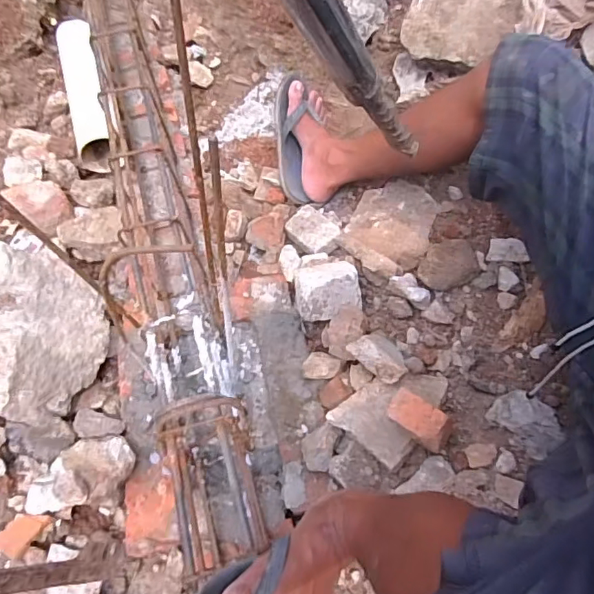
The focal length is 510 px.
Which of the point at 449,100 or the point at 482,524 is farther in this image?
the point at 449,100

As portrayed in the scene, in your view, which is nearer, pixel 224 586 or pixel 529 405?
pixel 224 586

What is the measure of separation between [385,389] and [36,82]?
0.989 m

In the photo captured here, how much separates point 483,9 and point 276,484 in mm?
813

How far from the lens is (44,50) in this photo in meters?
1.164

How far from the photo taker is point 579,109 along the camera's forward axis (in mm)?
582

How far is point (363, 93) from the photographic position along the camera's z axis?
0.986 ft

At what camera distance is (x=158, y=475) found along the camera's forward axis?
760 mm

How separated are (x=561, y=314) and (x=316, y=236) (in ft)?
1.522

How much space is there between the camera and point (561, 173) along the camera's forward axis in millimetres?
567

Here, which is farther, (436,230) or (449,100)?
(436,230)

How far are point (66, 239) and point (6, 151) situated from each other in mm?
276

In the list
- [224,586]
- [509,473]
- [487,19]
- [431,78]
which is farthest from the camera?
[431,78]

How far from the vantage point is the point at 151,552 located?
28.07 inches

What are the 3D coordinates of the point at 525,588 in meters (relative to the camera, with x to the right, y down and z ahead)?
(0.101, 0.129, 0.220)

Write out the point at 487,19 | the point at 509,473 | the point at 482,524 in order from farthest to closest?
1. the point at 487,19
2. the point at 509,473
3. the point at 482,524

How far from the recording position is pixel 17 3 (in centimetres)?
113.9

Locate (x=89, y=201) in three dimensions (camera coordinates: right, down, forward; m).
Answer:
(-0.384, -0.179, 0.970)

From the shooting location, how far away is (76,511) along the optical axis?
732 millimetres

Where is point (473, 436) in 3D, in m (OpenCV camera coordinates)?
(0.249, 0.197, 0.703)

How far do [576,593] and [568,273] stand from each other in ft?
1.405

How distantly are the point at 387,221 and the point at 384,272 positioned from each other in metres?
0.102

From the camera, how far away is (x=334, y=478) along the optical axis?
2.377 ft
